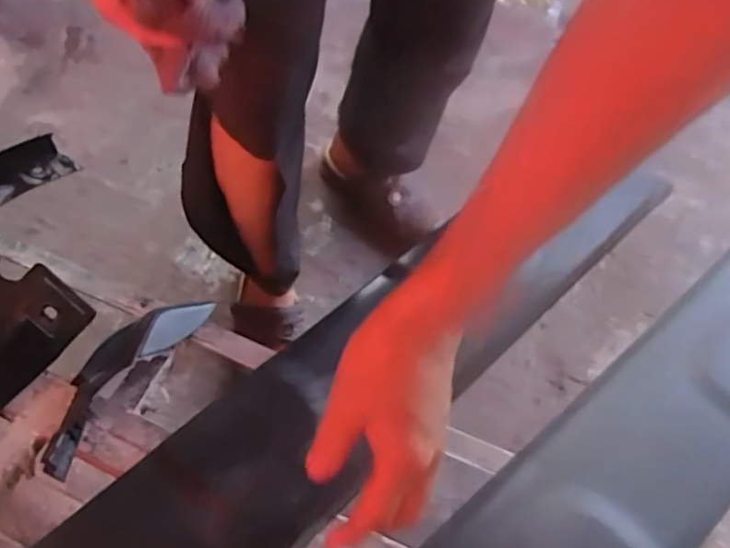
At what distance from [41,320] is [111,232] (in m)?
0.549

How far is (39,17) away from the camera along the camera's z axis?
1320 mm

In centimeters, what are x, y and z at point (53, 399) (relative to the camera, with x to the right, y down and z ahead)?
(-27.5, 11.1, 53.5)

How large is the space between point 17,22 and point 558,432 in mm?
1330

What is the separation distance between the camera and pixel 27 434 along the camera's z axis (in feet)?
1.688

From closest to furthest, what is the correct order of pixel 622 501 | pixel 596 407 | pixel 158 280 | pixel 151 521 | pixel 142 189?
pixel 151 521 < pixel 622 501 < pixel 596 407 < pixel 158 280 < pixel 142 189

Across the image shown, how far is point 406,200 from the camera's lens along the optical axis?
1.097 m

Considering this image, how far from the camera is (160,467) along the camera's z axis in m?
0.496

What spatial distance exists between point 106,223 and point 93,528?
2.294ft

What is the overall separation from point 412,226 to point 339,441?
71.7cm

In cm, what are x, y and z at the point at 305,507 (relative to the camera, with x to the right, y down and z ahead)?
(-4.9, 18.4, 50.3)

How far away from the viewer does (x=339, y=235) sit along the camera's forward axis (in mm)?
1117

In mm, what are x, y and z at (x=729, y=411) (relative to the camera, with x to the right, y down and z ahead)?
(297, 115, 587)

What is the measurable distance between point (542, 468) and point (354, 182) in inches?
26.42

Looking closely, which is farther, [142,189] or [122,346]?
[142,189]

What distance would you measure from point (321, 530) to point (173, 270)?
608 millimetres

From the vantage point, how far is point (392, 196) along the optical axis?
109.7 centimetres

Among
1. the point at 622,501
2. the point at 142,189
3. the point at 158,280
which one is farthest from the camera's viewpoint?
the point at 142,189

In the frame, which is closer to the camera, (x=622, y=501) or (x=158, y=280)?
(x=622, y=501)

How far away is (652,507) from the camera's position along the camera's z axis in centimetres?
52.3

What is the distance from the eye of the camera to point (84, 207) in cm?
107.3

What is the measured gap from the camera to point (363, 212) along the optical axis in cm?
109.1
